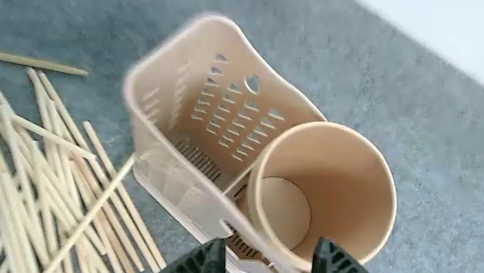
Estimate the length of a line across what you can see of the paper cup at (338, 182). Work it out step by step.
True span ≈ 7.3 cm
Endpoints: (274, 247), (375, 146)
Span in the image = √((375 - 274)² + (247 - 146)²) = 143 px
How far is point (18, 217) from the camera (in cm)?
28.9
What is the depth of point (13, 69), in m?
0.316
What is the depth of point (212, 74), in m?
0.248
